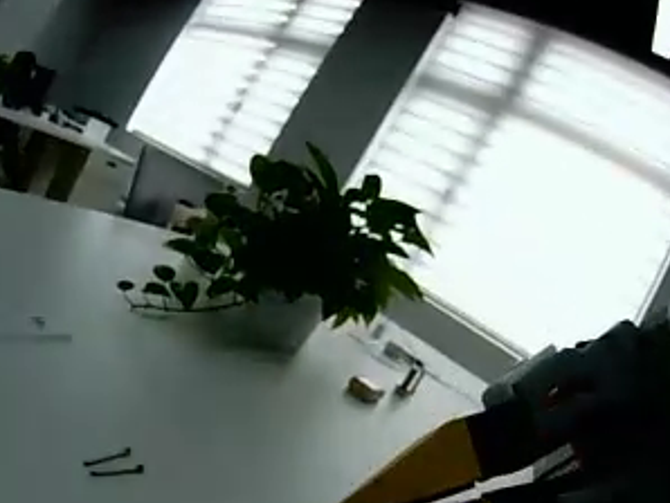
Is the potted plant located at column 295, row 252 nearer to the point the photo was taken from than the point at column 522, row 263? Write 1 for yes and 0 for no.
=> 1
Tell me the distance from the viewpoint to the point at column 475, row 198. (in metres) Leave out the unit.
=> 2.45
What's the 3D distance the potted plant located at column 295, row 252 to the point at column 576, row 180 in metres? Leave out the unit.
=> 1.99
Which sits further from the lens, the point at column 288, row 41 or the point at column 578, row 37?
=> point at column 288, row 41
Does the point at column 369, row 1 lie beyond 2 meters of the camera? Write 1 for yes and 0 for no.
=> 1
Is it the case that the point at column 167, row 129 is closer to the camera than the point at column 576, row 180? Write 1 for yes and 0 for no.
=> 0
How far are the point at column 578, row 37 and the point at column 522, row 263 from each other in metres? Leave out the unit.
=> 1.43
